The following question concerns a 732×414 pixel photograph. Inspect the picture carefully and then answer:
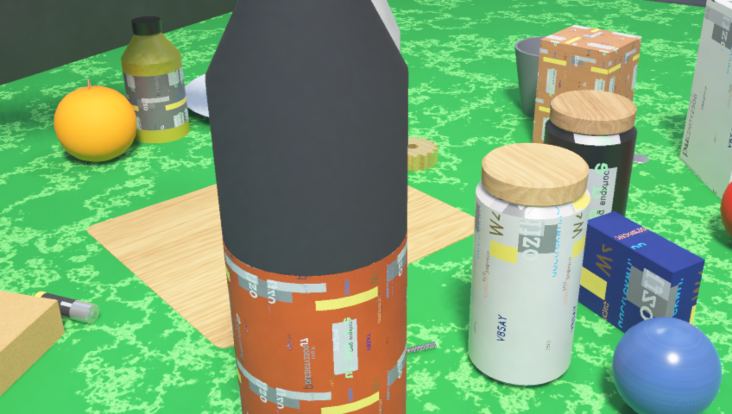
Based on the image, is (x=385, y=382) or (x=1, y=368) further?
(x=1, y=368)

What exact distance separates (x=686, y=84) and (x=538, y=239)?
0.67 metres

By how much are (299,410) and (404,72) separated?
0.544ft

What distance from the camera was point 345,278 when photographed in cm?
35.6

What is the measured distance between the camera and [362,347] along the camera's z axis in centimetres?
37.6

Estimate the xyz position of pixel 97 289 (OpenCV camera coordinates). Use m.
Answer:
(-0.207, 0.064, 0.632)

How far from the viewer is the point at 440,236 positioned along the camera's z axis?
0.69 m

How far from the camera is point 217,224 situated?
2.366 ft

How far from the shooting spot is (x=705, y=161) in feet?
2.54

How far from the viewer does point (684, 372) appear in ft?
1.50

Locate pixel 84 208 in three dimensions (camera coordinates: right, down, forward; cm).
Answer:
(-26.0, 0.1, 75.6)

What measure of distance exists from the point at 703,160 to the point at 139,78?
571 millimetres

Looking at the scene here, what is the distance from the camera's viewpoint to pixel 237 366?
40.9 cm

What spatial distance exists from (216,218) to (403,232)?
15.19 inches

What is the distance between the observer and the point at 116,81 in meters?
1.08

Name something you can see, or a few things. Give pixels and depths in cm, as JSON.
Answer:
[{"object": "bottle", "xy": [154, 84], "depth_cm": 86.2}, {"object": "jar", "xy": [527, 261], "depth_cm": 47.4}]

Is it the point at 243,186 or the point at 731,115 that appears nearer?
the point at 243,186
